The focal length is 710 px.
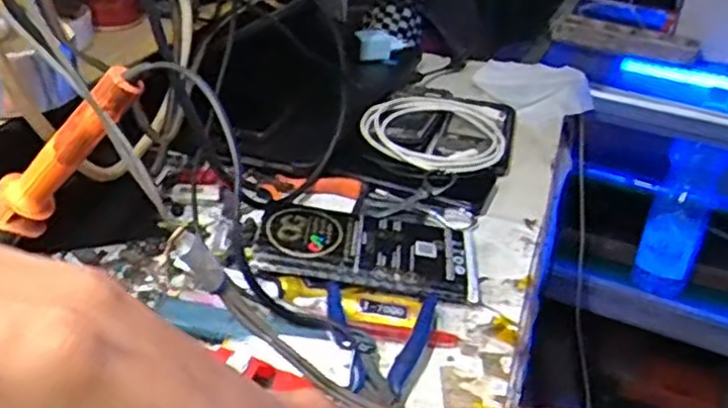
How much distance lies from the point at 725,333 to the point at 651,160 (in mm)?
285

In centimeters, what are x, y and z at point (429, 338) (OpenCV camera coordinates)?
(4.4, 9.1, 48.0)

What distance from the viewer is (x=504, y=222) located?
621 millimetres

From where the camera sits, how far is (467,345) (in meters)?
0.48

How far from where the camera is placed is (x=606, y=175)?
1175mm

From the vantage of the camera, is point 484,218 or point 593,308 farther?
point 593,308

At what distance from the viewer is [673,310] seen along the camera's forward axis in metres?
1.10

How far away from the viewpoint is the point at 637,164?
1.16 meters

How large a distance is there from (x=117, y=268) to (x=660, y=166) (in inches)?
34.68

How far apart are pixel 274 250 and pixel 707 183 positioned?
89.8cm

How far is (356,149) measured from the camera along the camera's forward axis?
0.69 meters

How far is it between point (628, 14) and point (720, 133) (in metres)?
0.39

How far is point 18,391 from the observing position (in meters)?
0.14

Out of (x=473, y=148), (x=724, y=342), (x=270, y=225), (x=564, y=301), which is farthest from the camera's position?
(x=564, y=301)

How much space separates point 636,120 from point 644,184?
23.0cm

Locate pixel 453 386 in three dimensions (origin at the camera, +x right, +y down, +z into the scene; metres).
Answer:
(0.056, 0.115, 0.449)

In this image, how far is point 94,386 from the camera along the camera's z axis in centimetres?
14.6

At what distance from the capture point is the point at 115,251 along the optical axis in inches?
21.67

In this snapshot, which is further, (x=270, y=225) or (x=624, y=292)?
(x=624, y=292)

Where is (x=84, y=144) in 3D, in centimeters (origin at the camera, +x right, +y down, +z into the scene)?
(-14.2, -3.0, 36.3)

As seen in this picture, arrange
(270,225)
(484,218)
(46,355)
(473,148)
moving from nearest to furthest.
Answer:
(46,355), (270,225), (484,218), (473,148)

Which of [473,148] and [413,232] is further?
[473,148]

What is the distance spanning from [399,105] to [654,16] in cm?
73.1
